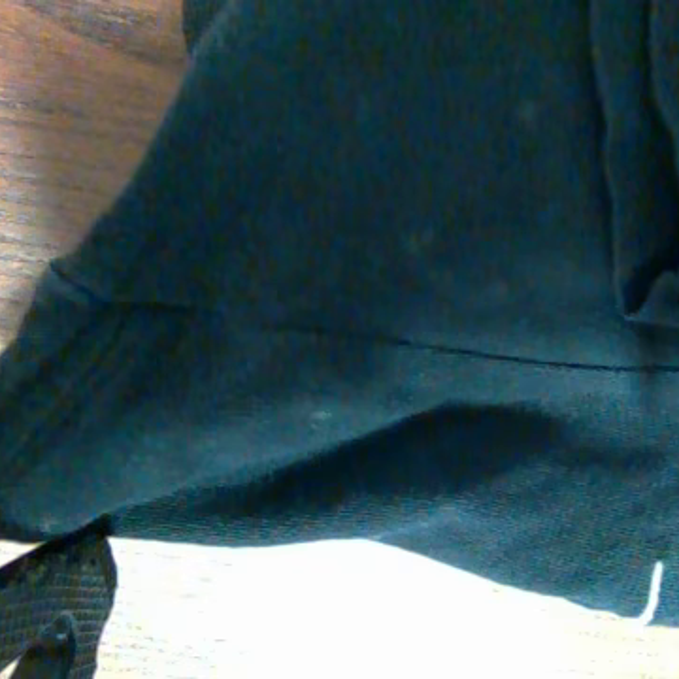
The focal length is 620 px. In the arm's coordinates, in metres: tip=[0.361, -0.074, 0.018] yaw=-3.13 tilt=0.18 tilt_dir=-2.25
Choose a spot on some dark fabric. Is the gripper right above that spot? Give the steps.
Dark fabric: pixel (525, 293)
Going straight down, the gripper lands at: (381, 471)
Error right in the image: about 0.025 m
Error up in the image: about 0.036 m
Image right, in the arm's axes = (cos(yaw), sin(yaw)) = (cos(-3.13), sin(-3.13)) = (-1.000, -0.012)
Image up, in the arm's axes = (-sin(yaw), cos(yaw)) = (0.012, -1.000)
Move = error right * image right + error up * image up = 0.025 * (-1.000, -0.012) + 0.036 * (0.012, -1.000) = (-0.025, -0.036) m
New position = tip + move = (0.361, -0.074) + (-0.025, -0.036) = (0.336, -0.110) m
Distance to move = sqrt((-0.025)^2 + (-0.036)^2) = 0.044 m
Lined up (within 0.02 m)? 0.044 >= 0.02, so no
